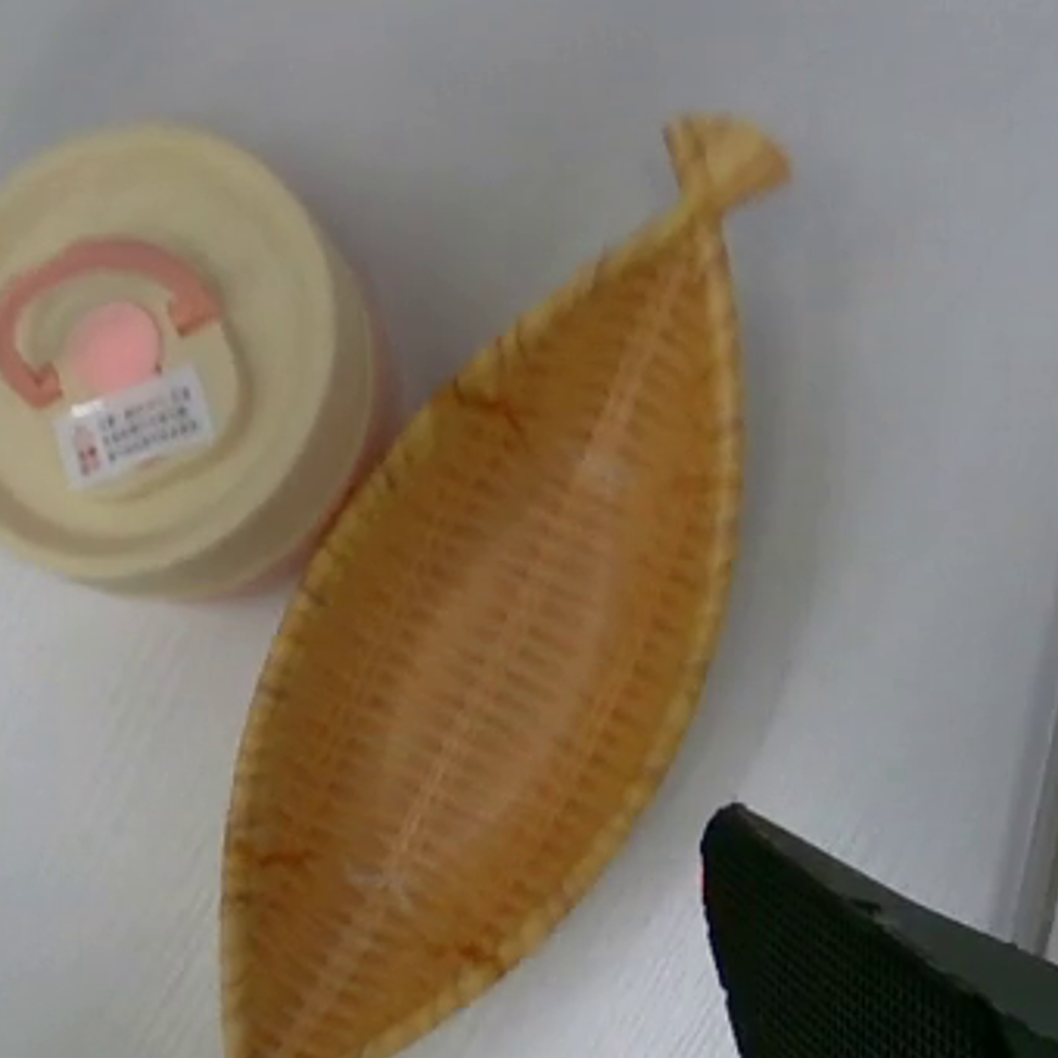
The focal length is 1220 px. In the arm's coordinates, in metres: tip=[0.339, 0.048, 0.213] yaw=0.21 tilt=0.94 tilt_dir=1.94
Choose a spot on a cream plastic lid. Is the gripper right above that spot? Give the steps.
Cream plastic lid: pixel (141, 269)
Where the gripper would land: (483, 781)
Error right in the image ≈ -0.078 m
Error up in the image ≈ 0.127 m
Image right, in the arm's axes = (cos(yaw), sin(yaw)) = (cos(0.21), sin(0.21)) = (0.978, 0.208)
Image up, in the arm's axes = (-sin(yaw), cos(yaw)) = (-0.208, 0.978)
Move = error right * image right + error up * image up = -0.078 * (0.978, 0.208) + 0.127 * (-0.208, 0.978) = (-0.103, 0.108) m
Target = tip + move = (0.339, 0.048) + (-0.103, 0.108) = (0.236, 0.156) m
Distance to move = sqrt((-0.103)^2 + 0.108^2) = 0.149 m
Lined up (within 0.02 m)? 0.149 >= 0.02, so no
